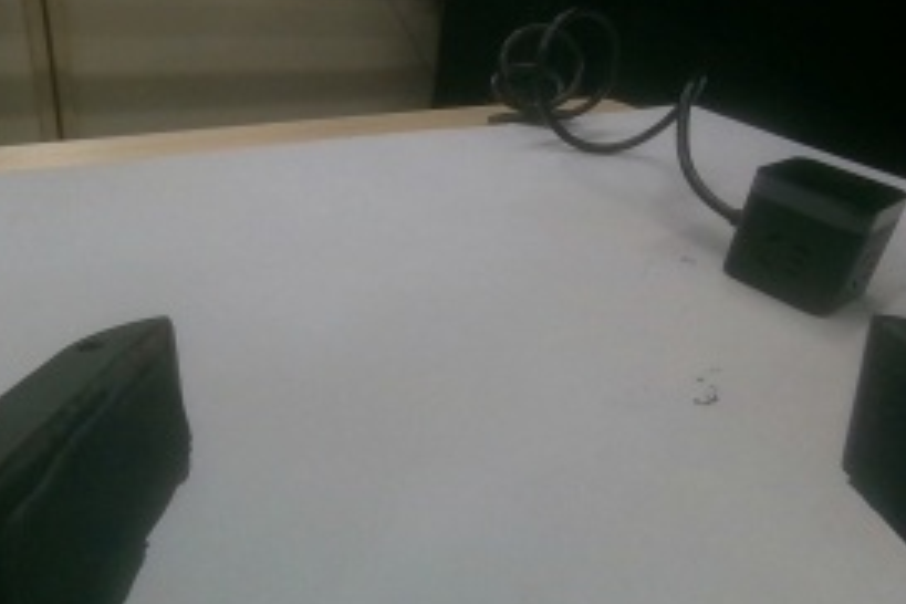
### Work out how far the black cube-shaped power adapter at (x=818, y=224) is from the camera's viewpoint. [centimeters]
Approximately 33.1 centimeters

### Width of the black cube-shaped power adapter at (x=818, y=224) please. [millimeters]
Approximately 67 millimeters

